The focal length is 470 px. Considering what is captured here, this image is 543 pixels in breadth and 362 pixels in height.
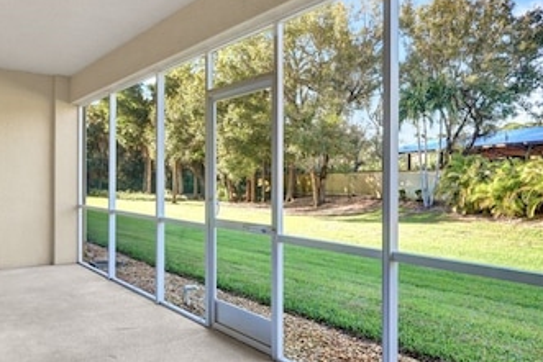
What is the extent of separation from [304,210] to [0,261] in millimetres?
5154

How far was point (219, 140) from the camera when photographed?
417 cm

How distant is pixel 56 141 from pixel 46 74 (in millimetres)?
969

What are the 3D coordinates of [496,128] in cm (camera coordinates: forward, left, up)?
(232, -111, 26)

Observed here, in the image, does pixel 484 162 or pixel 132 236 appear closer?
pixel 484 162

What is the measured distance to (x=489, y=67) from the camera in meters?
2.33

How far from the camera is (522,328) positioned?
2792 mm

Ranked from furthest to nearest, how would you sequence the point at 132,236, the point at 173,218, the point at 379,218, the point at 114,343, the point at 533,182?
the point at 132,236 → the point at 173,218 → the point at 114,343 → the point at 379,218 → the point at 533,182

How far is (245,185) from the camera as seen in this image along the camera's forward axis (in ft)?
12.7

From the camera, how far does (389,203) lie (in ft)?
8.74

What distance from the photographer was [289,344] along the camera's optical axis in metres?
3.59

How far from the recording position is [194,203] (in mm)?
4492

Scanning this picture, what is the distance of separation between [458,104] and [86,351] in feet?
10.1

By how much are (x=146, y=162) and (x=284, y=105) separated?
2501 millimetres

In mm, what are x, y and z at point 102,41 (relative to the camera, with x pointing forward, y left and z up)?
(5384, 1888, 1562)

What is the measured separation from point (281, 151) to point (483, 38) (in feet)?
5.27

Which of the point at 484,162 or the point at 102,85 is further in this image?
the point at 102,85

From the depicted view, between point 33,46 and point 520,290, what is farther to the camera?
point 33,46

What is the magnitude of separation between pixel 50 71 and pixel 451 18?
5.92m

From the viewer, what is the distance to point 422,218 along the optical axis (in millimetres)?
2605

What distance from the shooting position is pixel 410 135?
105 inches

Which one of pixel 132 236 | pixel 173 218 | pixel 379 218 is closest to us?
pixel 379 218

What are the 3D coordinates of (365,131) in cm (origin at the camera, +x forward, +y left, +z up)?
(294, -58, 31)
